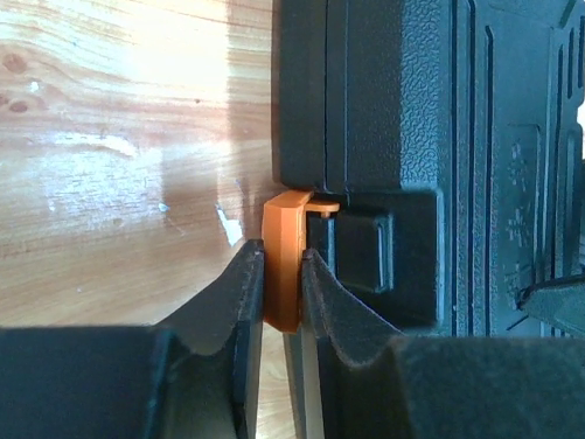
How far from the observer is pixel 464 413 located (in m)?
0.031

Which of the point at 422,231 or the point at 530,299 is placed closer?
the point at 422,231

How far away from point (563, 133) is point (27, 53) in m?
0.205

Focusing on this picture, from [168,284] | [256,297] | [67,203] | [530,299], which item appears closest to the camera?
[256,297]

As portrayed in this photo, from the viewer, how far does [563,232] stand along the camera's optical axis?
0.672 feet

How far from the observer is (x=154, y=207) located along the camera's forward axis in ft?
0.482

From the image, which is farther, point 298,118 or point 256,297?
point 298,118

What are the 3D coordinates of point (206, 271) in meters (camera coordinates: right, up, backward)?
(-0.031, -0.018, -0.162)

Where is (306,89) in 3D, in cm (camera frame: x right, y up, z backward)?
(0.5, 4.4, -15.4)

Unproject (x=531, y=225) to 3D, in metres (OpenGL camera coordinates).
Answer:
(0.097, -0.003, -0.185)

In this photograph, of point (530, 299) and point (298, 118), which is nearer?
point (298, 118)

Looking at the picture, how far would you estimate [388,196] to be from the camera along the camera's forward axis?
147mm

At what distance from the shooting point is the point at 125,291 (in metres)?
0.143

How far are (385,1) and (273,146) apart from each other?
0.067 m

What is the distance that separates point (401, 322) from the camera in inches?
5.97

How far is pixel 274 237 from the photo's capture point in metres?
0.139

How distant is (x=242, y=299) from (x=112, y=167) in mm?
67

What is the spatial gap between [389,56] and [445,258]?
0.211 ft

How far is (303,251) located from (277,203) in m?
0.018

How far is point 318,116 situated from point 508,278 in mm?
98

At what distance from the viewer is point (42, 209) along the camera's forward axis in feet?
0.410

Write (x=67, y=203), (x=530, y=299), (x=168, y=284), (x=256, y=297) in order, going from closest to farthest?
(x=256, y=297) < (x=67, y=203) < (x=168, y=284) < (x=530, y=299)

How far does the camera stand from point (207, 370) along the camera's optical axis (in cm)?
4.7
